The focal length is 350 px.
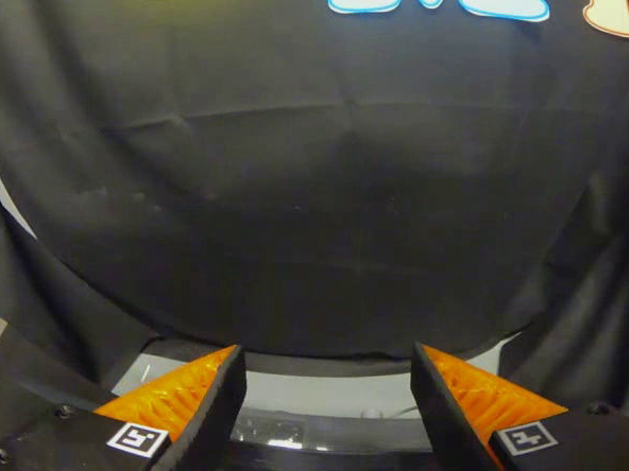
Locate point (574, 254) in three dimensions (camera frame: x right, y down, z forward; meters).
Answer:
(0.694, 0.068, 0.746)

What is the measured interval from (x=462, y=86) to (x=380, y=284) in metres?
0.537

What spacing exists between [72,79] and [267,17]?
1.431 feet

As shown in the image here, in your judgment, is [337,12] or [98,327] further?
[98,327]

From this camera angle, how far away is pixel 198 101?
56.8 cm

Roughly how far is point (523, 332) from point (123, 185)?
3.935ft

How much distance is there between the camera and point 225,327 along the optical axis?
0.994 metres

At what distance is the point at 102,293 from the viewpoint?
0.928m

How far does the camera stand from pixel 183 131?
1.991 feet

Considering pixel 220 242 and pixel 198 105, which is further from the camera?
pixel 220 242

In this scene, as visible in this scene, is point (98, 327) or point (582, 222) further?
point (98, 327)

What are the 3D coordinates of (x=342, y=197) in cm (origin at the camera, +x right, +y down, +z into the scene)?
(5.4, -8.3, 66.5)

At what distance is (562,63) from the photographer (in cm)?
42.7

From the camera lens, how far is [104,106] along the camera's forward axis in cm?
57.1

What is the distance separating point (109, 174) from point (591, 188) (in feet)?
3.614

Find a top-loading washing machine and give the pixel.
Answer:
(326, 458)

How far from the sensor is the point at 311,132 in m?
0.587

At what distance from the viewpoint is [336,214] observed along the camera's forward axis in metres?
0.692
